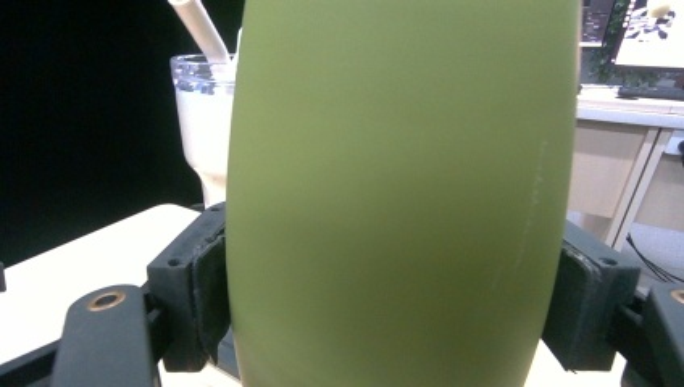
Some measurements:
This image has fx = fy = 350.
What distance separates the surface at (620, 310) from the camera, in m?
0.07 m or so.
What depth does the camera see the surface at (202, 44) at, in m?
The surface at (202, 44) sits about 0.18 m away.
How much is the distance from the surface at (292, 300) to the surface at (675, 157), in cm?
My estimate is 156 cm.
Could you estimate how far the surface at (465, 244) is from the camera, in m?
Around 0.06 m.
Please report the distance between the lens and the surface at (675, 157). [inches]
That's 45 in.
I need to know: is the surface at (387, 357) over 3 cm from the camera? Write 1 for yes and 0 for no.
1
